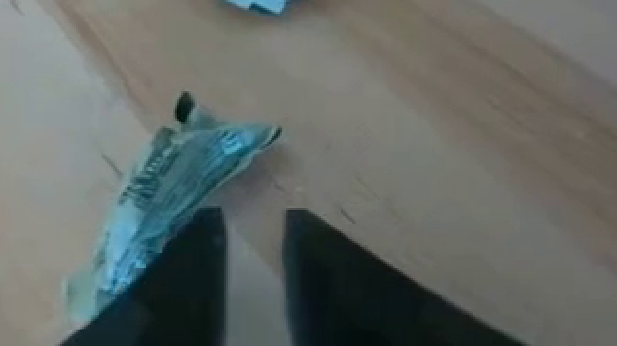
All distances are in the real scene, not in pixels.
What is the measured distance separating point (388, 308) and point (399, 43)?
8.3cm

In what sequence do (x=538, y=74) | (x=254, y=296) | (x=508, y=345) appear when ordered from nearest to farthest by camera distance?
(x=508, y=345) → (x=254, y=296) → (x=538, y=74)

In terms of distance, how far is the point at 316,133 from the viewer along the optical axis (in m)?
0.134

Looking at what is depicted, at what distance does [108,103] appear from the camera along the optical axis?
5.44 inches

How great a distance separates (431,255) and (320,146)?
0.099 ft

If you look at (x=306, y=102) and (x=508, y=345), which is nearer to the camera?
(x=508, y=345)

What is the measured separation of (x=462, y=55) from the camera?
142 millimetres

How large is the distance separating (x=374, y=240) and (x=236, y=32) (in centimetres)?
5.8

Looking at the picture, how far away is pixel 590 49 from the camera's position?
14.2 centimetres

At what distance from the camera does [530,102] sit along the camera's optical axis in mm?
136

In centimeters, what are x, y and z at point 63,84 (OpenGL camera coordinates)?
(-5.8, 2.1, -14.1)

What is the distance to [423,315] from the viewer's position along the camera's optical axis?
0.236 ft

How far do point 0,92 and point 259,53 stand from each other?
0.063 metres

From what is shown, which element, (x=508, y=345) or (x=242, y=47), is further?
(x=242, y=47)

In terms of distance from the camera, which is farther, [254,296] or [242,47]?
[242,47]

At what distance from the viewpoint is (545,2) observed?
0.148 meters

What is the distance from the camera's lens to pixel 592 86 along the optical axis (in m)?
0.138

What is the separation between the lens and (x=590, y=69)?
140 millimetres

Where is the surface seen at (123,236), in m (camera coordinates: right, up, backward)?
(-0.032, -0.011, -0.108)

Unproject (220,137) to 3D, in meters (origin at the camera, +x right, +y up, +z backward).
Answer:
(-0.017, 0.007, -0.118)

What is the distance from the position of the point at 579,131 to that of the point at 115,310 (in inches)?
3.97

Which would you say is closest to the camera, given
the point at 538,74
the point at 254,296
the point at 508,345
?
the point at 508,345
